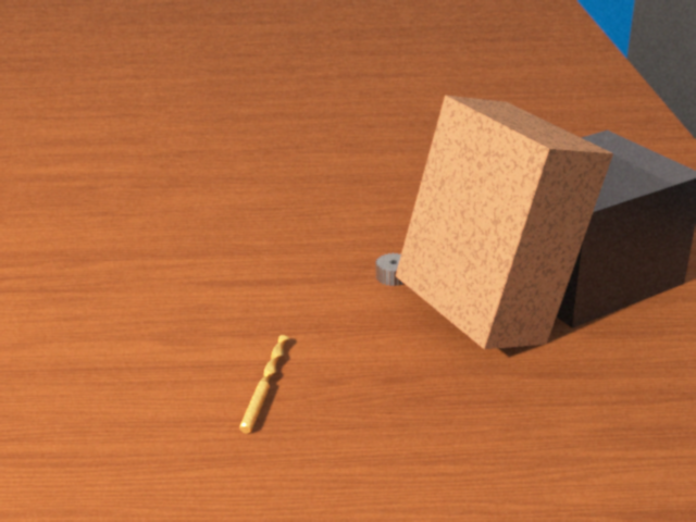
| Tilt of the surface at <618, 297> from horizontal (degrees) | 90 |
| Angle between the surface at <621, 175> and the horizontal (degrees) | 0 |
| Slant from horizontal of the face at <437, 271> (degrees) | 73 |
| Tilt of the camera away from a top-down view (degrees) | 59 |
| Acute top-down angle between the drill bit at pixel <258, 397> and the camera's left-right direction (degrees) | 79 |
